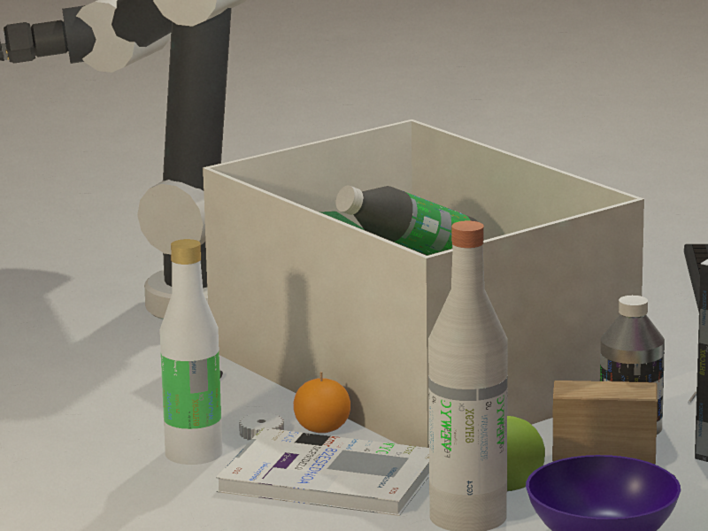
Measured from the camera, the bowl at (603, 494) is 2.52 metres away.
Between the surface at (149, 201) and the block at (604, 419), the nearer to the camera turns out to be the block at (604, 419).
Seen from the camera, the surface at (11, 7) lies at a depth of 4.55 metres.
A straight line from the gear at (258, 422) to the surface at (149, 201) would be 0.40 metres long.
